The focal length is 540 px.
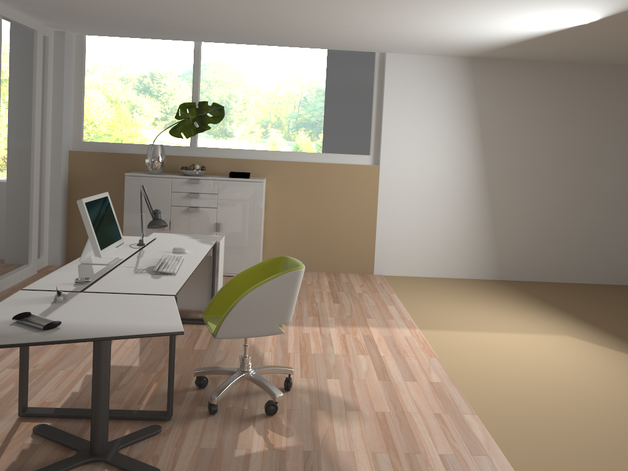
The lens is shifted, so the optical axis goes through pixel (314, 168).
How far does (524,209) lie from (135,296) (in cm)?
505

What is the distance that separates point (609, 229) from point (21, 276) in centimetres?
661

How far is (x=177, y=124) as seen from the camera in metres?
6.12

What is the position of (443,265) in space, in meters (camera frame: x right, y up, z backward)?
(1.56, -1.16, -6.47)

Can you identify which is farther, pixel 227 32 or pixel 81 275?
pixel 227 32

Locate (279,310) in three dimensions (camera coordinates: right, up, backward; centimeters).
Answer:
(-20, -81, -311)

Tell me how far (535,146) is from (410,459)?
467 cm

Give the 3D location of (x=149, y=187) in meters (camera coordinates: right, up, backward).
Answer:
(-1.80, -0.21, -5.92)

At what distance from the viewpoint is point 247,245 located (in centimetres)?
599

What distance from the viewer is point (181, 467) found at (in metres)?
2.52

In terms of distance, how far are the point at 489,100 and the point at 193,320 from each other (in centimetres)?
418

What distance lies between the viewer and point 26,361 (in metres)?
2.89

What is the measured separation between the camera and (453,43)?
18.3ft

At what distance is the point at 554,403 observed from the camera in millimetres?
3344

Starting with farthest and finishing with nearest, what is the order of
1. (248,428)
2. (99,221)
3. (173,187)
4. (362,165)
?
(362,165) > (173,187) > (99,221) > (248,428)

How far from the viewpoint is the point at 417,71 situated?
634 centimetres

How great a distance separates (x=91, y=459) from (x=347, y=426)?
1.30m

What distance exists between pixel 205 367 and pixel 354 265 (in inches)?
132

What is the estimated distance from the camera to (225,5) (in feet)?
14.6

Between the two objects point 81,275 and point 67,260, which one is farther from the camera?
point 67,260

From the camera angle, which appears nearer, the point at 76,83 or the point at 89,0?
the point at 89,0

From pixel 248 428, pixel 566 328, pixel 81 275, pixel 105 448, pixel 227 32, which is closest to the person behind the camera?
pixel 105 448

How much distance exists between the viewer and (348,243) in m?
6.42
